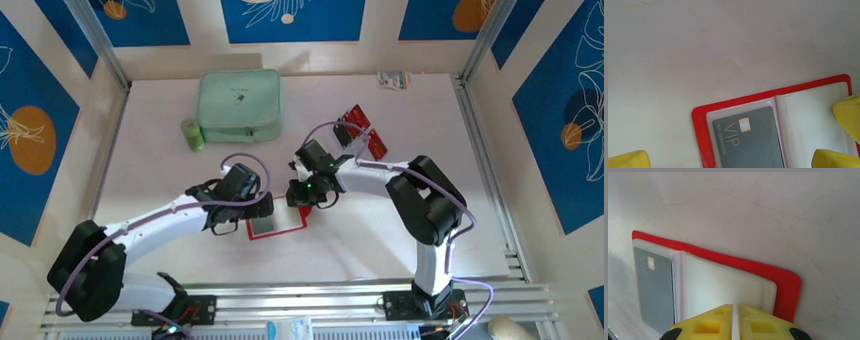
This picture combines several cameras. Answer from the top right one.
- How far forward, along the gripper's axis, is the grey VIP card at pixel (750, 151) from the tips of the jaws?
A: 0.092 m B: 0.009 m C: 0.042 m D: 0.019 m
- C
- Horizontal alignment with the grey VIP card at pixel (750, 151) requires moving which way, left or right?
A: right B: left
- A
